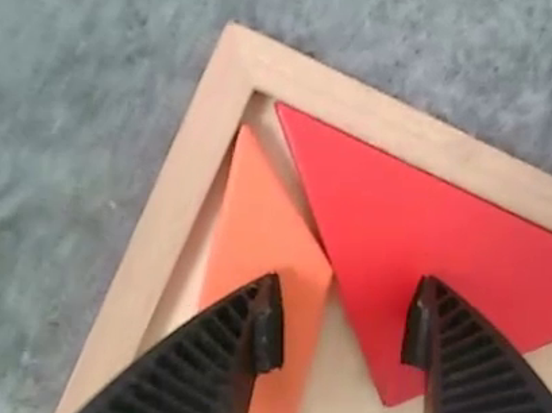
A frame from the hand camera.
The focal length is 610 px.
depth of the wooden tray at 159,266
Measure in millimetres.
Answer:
127 millimetres.
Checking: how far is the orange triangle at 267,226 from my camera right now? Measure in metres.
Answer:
0.129 metres.
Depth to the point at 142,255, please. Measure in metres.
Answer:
0.126 metres.
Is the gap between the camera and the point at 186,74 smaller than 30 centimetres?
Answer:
Yep.
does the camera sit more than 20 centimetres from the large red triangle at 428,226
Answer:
Nope.
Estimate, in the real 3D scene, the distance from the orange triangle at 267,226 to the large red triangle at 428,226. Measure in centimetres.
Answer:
3.4 centimetres.
